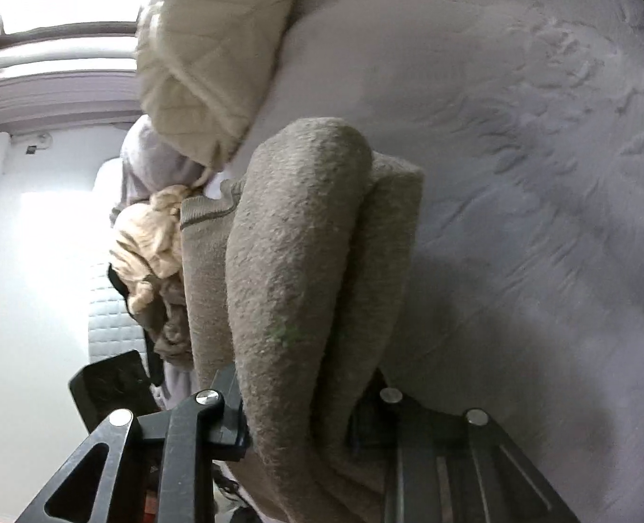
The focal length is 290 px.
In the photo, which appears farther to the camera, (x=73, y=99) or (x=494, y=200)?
(x=73, y=99)

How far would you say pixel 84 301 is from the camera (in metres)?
1.354

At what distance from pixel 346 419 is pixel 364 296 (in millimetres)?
38

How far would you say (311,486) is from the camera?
0.240 feet

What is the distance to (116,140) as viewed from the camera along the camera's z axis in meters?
1.804

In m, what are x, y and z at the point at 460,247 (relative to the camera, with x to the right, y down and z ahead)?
(0.066, -0.007, 0.129)

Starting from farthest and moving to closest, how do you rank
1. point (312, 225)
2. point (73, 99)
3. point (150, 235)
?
point (73, 99) > point (150, 235) > point (312, 225)

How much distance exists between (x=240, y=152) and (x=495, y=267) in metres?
0.357

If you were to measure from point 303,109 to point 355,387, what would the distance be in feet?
0.782

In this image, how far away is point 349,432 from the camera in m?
0.077

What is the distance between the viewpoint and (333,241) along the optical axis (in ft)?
0.224

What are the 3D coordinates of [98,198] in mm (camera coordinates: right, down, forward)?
(-1415, -417, 1440)

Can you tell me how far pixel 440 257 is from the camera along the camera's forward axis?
5.44 inches

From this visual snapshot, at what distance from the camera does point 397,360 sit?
0.152 metres

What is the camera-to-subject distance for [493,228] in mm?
114

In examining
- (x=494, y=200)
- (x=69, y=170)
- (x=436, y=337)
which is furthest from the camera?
(x=69, y=170)

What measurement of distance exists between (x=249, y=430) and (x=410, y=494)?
48mm

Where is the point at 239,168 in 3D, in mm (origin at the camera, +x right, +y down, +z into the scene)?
(-114, -131, 383)

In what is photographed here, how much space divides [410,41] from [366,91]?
0.049 metres

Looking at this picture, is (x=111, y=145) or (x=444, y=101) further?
(x=111, y=145)

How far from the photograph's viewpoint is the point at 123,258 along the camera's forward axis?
0.817 metres

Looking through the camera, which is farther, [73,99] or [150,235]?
[73,99]

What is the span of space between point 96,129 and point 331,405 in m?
2.715
